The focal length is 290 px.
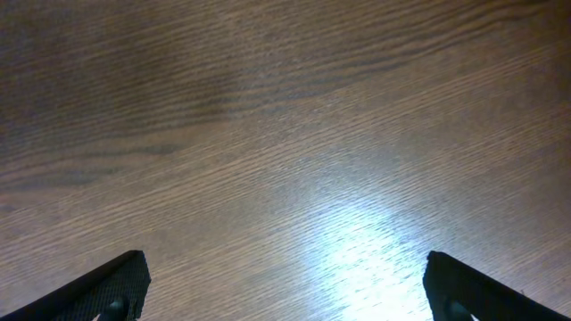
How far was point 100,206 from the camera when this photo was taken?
0.174 m

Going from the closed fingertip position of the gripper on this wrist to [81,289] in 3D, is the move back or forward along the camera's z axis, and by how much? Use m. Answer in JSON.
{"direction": "back", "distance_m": 0.028}

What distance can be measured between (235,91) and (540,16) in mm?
240

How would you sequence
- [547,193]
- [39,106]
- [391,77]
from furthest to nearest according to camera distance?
[547,193] → [391,77] → [39,106]

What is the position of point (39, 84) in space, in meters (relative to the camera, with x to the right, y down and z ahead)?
(-0.137, -0.042, 0.162)

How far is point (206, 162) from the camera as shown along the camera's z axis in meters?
0.183

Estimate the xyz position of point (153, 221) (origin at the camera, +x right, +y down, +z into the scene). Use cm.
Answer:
(-8.1, 3.9, 18.0)

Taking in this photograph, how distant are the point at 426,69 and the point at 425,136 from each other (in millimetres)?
48

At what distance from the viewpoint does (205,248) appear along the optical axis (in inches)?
7.40

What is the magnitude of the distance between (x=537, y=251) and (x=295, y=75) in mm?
250

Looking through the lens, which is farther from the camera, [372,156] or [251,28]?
[372,156]

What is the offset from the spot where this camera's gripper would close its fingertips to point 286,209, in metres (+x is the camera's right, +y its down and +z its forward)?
(0.003, -0.001, 0.101)

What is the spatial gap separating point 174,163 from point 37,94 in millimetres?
83

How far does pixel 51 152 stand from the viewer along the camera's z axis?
16.6 cm

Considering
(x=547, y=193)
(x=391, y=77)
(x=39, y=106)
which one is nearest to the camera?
(x=39, y=106)

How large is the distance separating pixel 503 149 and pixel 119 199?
0.280m

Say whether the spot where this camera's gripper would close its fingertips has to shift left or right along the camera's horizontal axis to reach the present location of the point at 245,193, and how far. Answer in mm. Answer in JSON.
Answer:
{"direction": "left", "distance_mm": 24}

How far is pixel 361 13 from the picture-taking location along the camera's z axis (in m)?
0.194

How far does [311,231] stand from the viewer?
0.200m

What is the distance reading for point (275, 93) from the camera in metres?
0.188

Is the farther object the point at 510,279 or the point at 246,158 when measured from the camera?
the point at 510,279

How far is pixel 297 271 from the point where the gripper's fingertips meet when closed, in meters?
0.115

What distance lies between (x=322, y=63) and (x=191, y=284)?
169mm

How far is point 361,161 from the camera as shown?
203 millimetres

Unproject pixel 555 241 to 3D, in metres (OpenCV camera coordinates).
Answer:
(0.231, 0.069, 0.244)

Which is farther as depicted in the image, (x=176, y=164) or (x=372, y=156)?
(x=372, y=156)

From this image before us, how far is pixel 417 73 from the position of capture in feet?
0.674
